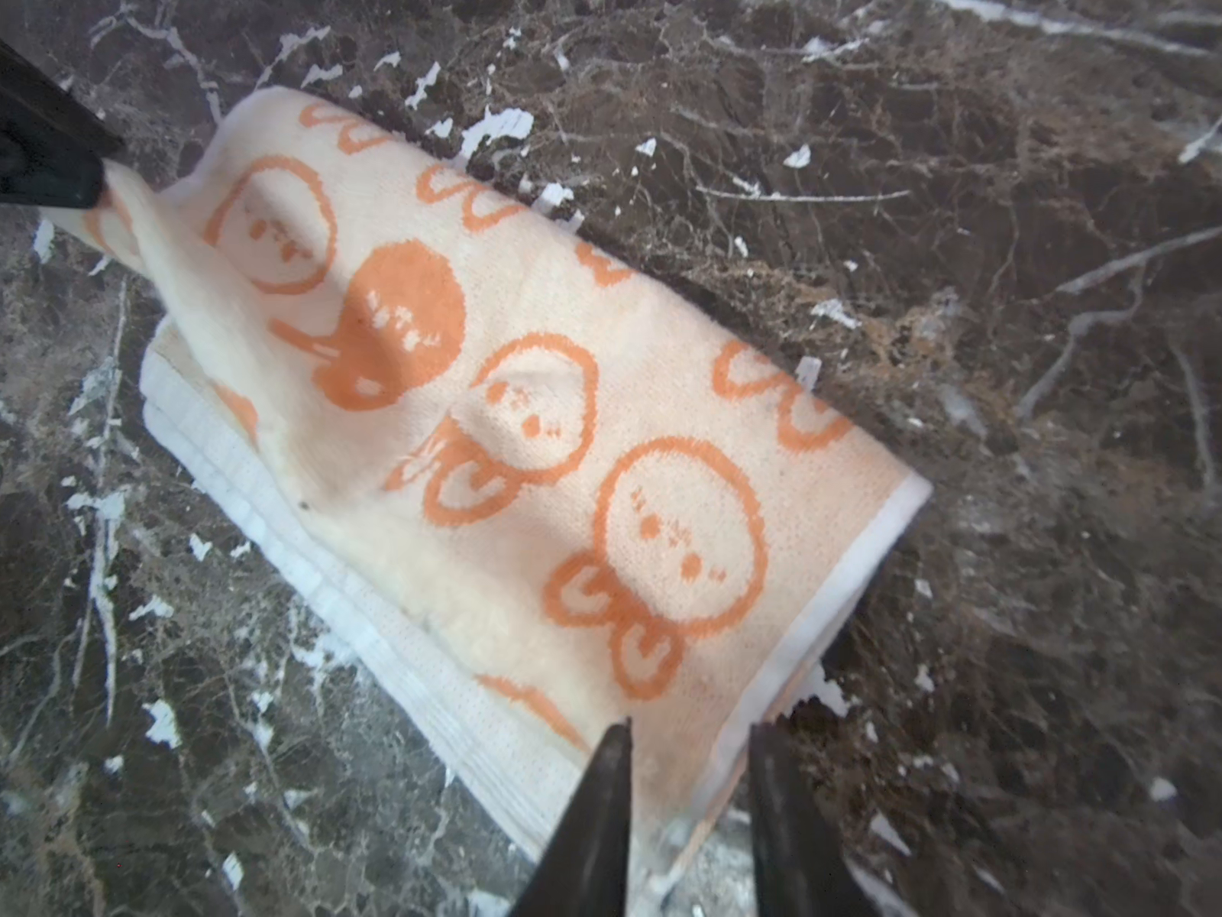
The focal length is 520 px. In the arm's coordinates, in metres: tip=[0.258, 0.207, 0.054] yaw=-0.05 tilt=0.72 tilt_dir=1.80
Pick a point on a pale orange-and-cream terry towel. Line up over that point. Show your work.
Pale orange-and-cream terry towel: at (556, 482)
Where the gripper would land: (704, 721)
Error right in the picture ≈ -0.040 m
Error up in the picture ≈ 0.053 m
Picture right, in the arm's axes = (cos(yaw), sin(yaw)) = (cos(-0.05), sin(-0.05)) = (0.999, -0.050)
Picture up, in the arm's axes = (-sin(yaw), cos(yaw)) = (0.050, 0.999)
Move = error right × picture right + error up × picture up = -0.040 × (0.999, -0.050) + 0.053 × (0.050, 0.999) = (-0.037, 0.055) m
Target = tip + move = (0.258, 0.207) + (-0.037, 0.055) = (0.221, 0.262) m
Length of the move = √((-0.037)² + 0.055²) = 0.066 m
Lined up before moving (within 0.02 m)? 0.066 ≥ 0.02, so no
